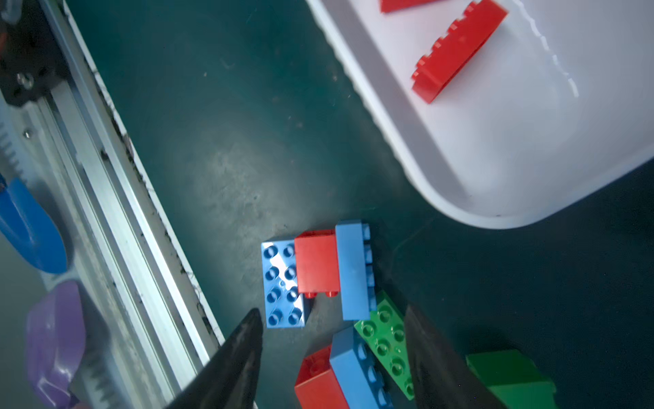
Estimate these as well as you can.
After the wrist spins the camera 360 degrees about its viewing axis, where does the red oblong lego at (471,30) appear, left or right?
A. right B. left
A. right
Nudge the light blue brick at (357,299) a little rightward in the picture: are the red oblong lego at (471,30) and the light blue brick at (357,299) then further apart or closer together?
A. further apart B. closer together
B. closer together
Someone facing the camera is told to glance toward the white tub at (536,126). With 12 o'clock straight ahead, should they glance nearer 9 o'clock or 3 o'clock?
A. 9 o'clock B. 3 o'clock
A. 9 o'clock
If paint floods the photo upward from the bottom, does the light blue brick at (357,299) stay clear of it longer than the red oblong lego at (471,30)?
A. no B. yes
A. no
